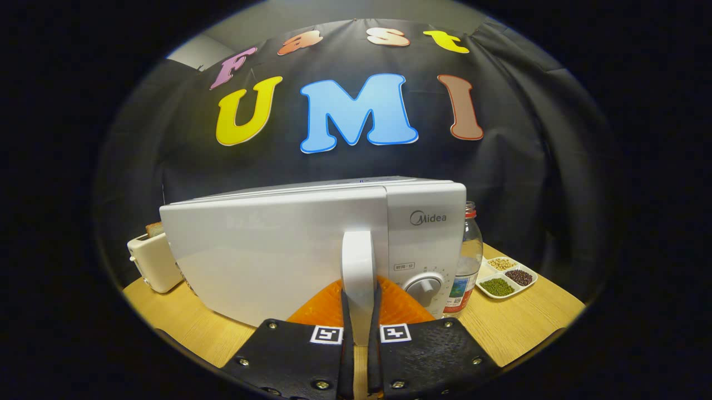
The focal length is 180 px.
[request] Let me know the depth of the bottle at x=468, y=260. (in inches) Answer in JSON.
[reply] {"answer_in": 7.5}
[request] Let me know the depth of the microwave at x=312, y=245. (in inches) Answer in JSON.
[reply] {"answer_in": 5.9}
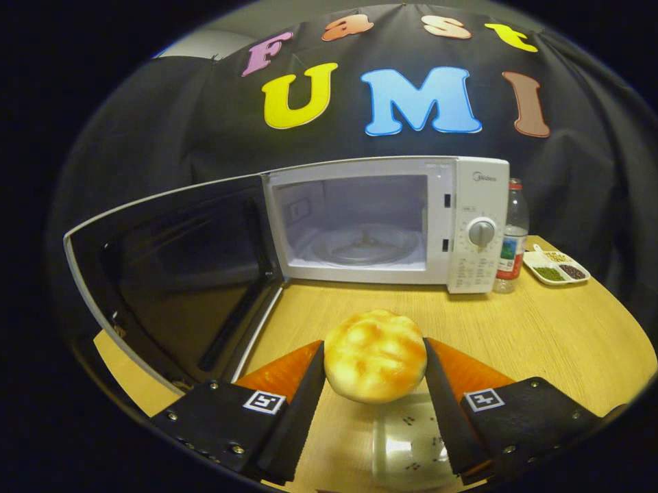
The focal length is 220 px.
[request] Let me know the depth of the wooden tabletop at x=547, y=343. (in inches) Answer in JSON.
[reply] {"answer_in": 6.7}
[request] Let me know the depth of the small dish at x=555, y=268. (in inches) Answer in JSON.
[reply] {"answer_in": 11.7}
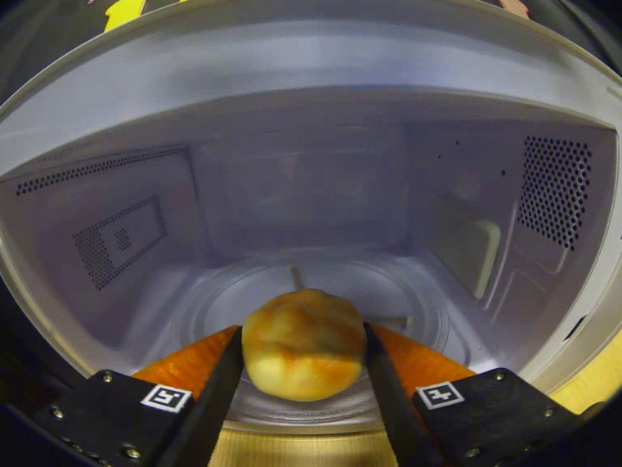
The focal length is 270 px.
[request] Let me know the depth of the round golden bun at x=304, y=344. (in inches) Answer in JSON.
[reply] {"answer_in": 4.5}
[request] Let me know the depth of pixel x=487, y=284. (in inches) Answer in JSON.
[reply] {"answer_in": 6.1}
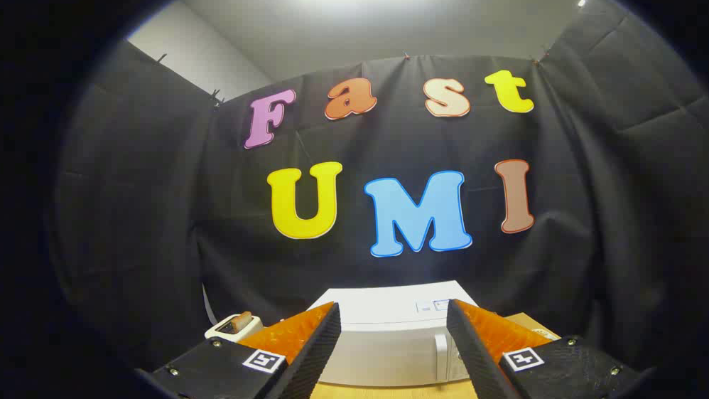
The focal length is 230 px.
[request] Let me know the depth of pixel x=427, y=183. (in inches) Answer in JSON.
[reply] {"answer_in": 29.1}
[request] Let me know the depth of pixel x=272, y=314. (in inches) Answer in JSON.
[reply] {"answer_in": 31.5}
